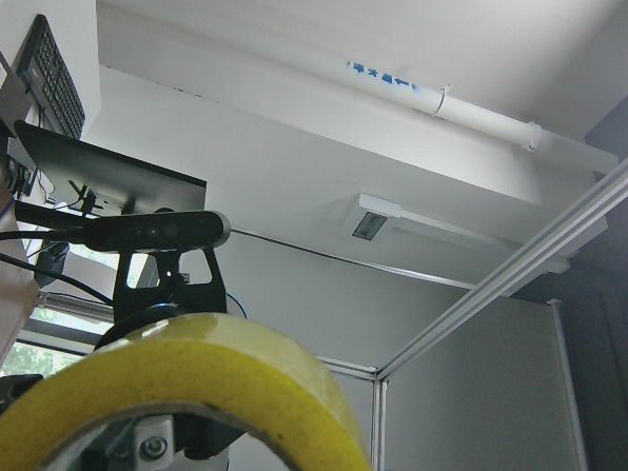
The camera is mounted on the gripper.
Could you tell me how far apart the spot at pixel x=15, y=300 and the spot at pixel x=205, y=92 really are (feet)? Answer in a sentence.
The straight-line distance between the spot at pixel x=15, y=300 and the spot at pixel x=205, y=92 is 5 feet.
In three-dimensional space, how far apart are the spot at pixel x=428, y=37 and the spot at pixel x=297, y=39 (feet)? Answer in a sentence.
The distance separating the spot at pixel x=428, y=37 and the spot at pixel x=297, y=39 is roughly 2 feet.
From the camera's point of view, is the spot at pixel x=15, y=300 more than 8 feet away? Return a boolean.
false
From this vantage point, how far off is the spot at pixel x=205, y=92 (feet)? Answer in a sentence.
Seen from the camera, the spot at pixel x=205, y=92 lies at a depth of 7 feet.
